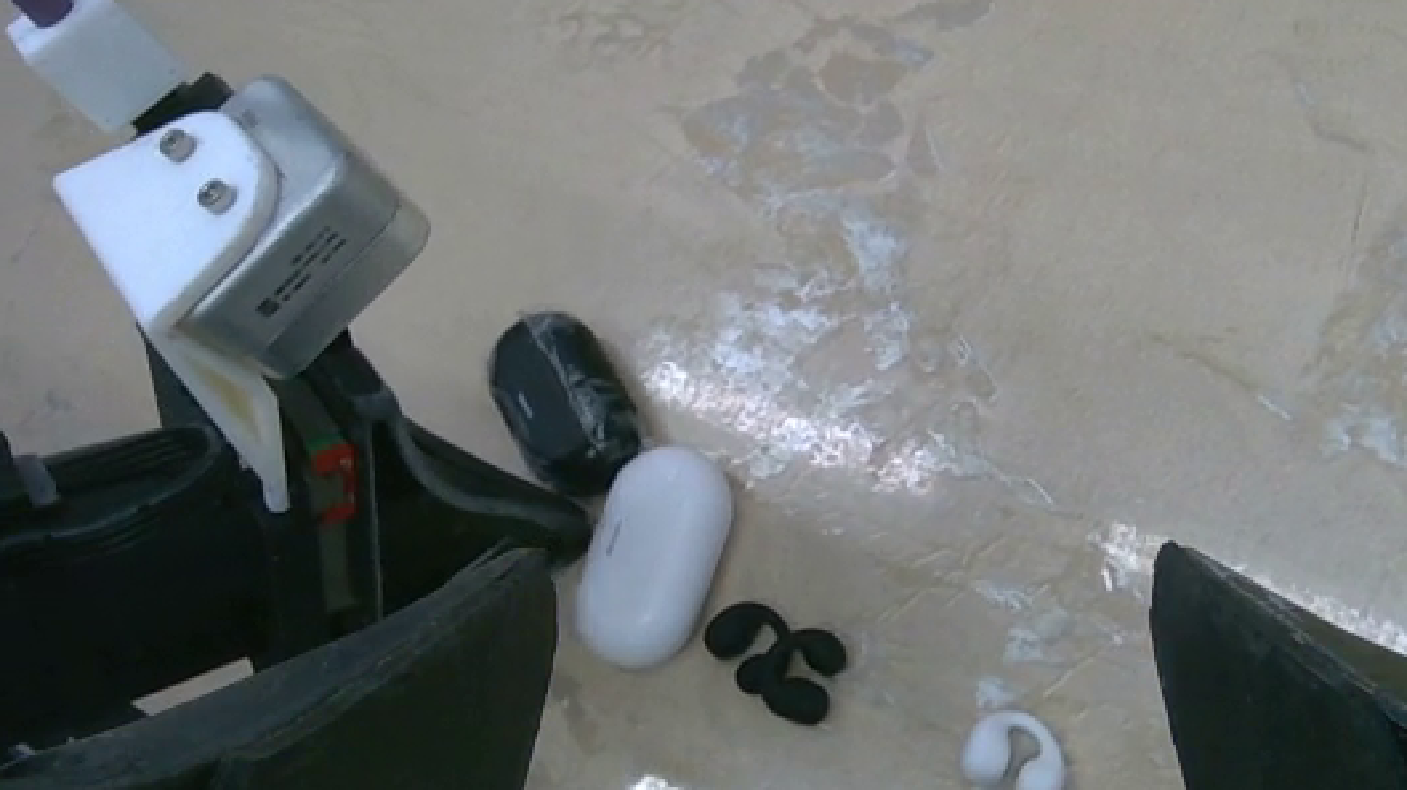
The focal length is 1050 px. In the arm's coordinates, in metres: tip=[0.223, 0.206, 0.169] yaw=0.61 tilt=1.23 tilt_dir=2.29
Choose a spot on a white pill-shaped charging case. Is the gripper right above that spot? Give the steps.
White pill-shaped charging case: at (658, 546)
Going straight down, the gripper lands at: (1014, 688)
Error right in the picture ≈ -0.097 m
Error up in the picture ≈ 0.041 m
Picture right, in the arm's axes = (cos(yaw), sin(yaw)) = (cos(0.61), sin(0.61)) = (0.820, 0.573)
Picture up, in the arm's axes = (-sin(yaw), cos(yaw)) = (-0.573, 0.820)
Move = error right × picture right + error up × picture up = -0.097 × (0.820, 0.573) + 0.041 × (-0.573, 0.820) = (-0.103, -0.022) m
Target = tip + move = (0.223, 0.206) + (-0.103, -0.022) = (0.120, 0.184) m
Distance to move = √((-0.103)² + (-0.022)²) = 0.105 m
Lined up (within 0.02 m)? 0.105 ≥ 0.02, so no
